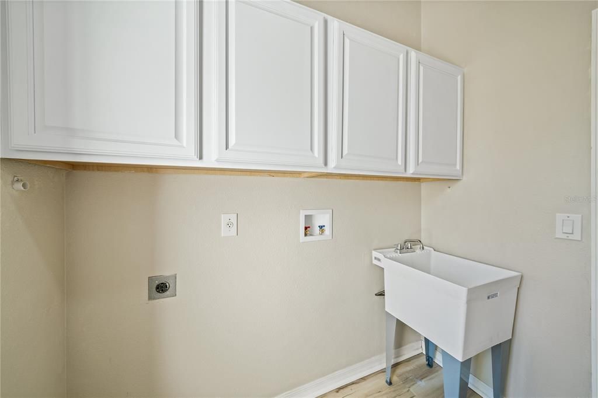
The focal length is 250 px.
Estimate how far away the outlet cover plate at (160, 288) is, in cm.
112.9
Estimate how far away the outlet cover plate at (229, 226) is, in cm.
125.8
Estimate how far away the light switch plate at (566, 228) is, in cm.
114.4
